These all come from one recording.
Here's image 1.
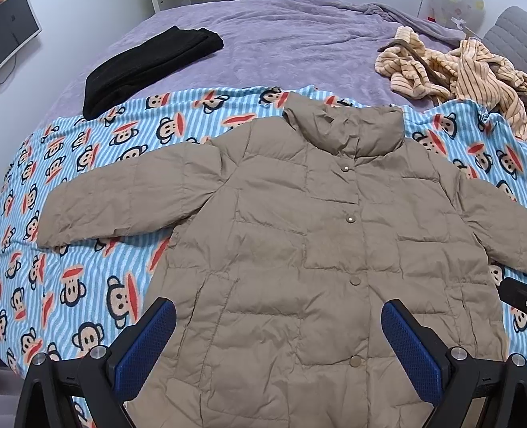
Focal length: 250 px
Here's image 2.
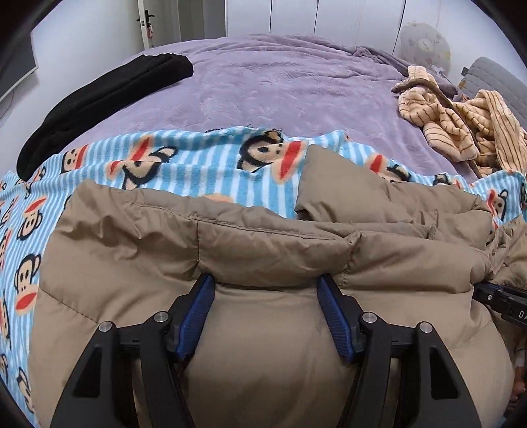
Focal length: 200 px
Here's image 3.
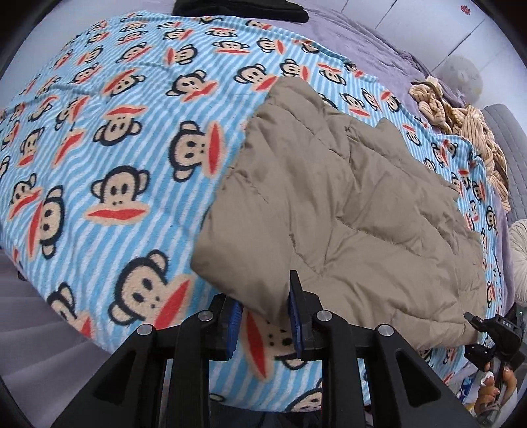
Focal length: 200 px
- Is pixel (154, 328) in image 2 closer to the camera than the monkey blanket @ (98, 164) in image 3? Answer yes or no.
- yes
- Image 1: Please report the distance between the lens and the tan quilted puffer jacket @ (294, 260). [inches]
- 12.1 inches
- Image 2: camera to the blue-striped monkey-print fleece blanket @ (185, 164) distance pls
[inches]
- 6.9 inches
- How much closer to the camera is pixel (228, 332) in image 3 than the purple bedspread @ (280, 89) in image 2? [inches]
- 9.5 inches
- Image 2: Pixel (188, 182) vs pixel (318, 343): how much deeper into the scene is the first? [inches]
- 3.6 inches
